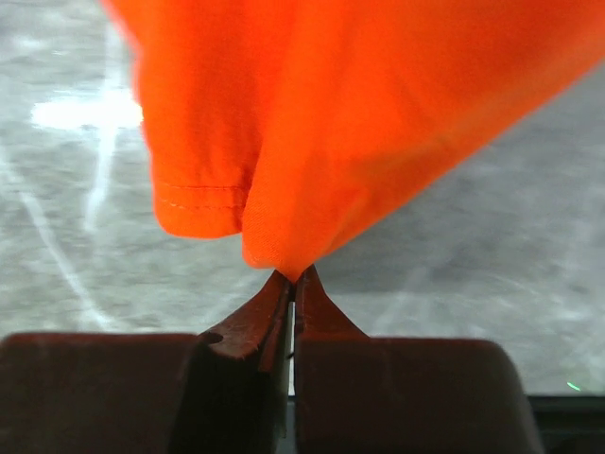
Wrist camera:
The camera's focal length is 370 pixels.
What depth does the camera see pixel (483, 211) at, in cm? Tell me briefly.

Roughly 13.7 cm from the viewpoint.

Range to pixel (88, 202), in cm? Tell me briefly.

Around 13.5 cm.

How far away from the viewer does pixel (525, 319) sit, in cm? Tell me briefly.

Somewhere near 16.6 cm.

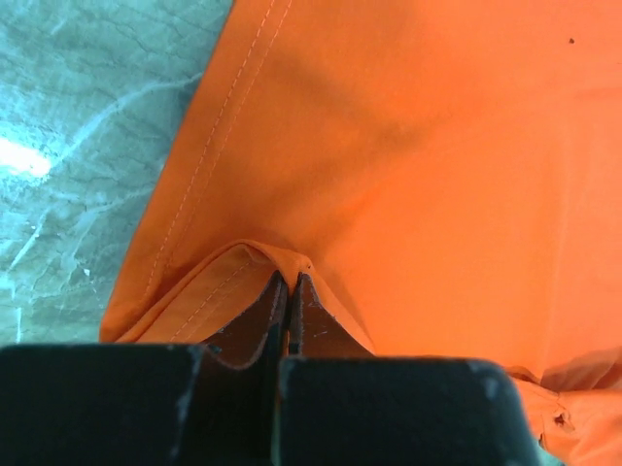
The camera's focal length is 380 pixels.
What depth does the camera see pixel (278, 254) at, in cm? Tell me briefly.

Roughly 16.1 cm from the viewpoint.

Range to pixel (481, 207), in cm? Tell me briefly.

Around 22.7 cm.

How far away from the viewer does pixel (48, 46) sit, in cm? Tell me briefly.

Somewhere near 11.5 cm.

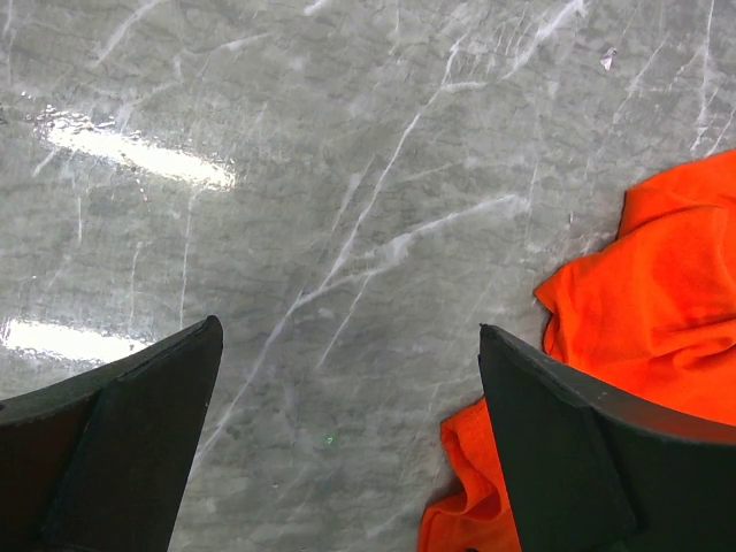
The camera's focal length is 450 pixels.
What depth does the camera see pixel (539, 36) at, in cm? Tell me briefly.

Roughly 27.1 cm from the viewpoint.

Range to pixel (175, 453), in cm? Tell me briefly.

Around 11.5 cm.

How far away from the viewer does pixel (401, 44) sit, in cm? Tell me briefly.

Somewhere near 24.5 cm.

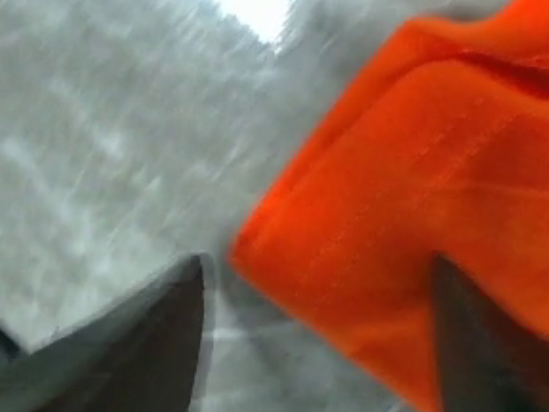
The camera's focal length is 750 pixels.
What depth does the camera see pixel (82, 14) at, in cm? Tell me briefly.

Roughly 14.9 cm from the viewpoint.

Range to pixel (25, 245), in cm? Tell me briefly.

Around 16.9 cm.

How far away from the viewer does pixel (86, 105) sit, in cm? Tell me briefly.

Somewhere near 15.5 cm.

